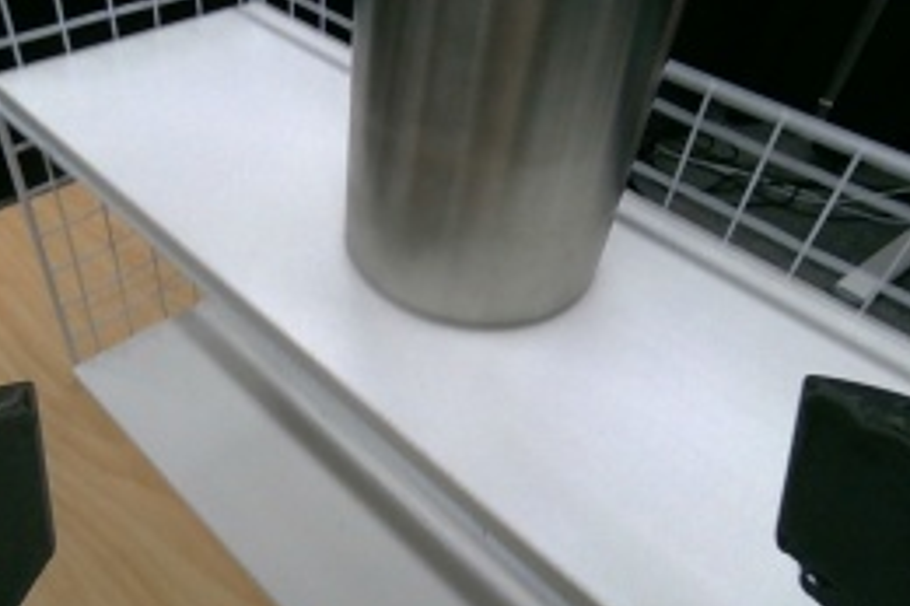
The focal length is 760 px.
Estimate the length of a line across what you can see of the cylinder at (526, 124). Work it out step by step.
Real size ~ 8.0 cm
Opposite edges: (352, 117), (643, 130)
Size in pixels = sqrt((643 - 352)**2 + (130 - 117)**2) = 291 px
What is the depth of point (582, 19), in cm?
17.3
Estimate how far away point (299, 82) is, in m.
0.35
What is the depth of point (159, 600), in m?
0.39
